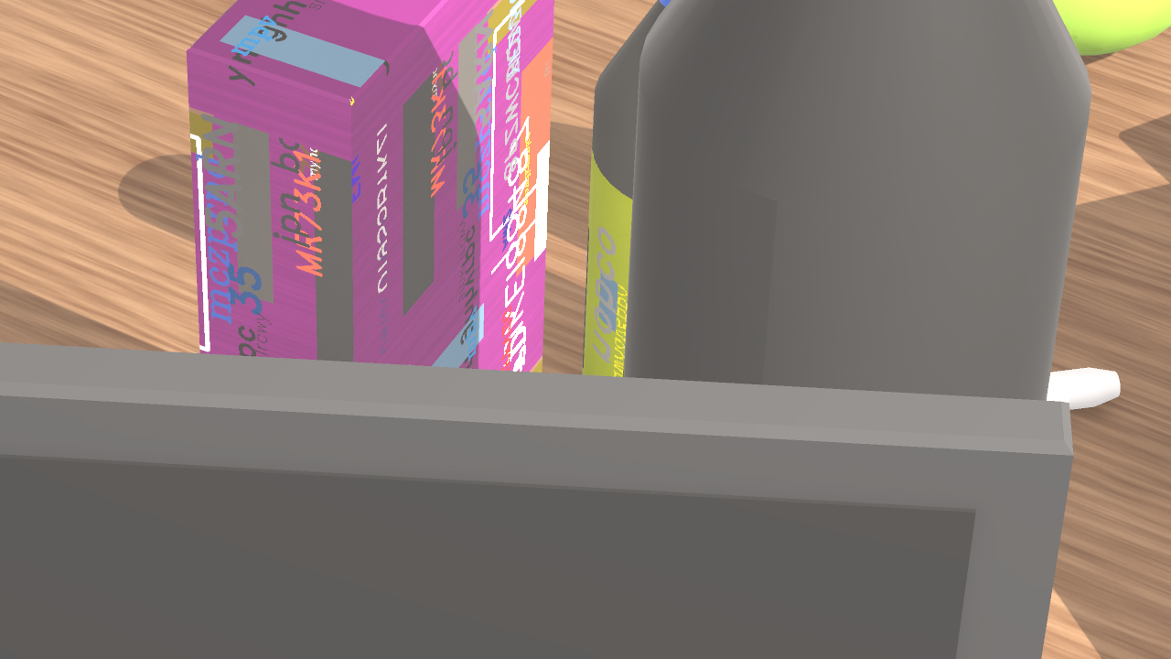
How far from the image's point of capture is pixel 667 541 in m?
0.379

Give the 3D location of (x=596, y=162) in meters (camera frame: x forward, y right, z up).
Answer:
(0.927, 0.003, 0.042)

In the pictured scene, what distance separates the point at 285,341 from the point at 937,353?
175 mm

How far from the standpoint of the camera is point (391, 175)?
80.2 cm

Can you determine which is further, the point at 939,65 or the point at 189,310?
the point at 189,310

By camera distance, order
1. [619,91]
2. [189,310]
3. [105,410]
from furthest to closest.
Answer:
[189,310] > [619,91] > [105,410]

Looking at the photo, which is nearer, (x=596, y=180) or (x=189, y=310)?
(x=596, y=180)

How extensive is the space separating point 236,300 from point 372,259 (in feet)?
0.116

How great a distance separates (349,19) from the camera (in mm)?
792

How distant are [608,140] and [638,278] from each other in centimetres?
18.1

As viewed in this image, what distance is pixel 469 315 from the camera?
872 millimetres

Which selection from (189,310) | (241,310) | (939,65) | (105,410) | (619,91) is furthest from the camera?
(189,310)

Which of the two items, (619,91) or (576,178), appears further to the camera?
(576,178)

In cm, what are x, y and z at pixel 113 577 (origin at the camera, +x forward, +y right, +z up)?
(38.6, -4.9, -2.6)

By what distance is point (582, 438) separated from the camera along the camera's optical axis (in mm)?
371

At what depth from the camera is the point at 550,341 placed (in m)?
1.014

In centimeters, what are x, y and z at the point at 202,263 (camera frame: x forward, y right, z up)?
(81.9, -8.5, 1.5)

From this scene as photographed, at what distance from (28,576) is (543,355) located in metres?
0.625

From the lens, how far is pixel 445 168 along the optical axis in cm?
82.9

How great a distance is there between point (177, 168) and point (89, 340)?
0.079 meters

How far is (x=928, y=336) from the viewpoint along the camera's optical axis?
0.706 m

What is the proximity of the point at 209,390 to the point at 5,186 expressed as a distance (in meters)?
0.700

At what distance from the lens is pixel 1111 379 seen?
996 mm
